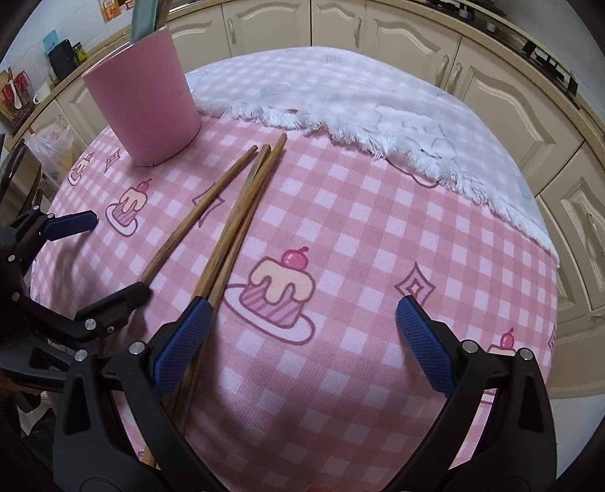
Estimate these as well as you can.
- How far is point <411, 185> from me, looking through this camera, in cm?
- approx. 15.2 centimetres
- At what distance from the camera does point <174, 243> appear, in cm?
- approx. 13.6 centimetres
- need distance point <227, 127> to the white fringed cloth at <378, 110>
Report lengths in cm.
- approx. 13.9 centimetres
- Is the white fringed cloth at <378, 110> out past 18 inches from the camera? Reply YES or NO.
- NO
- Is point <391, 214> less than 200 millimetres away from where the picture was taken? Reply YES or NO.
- YES
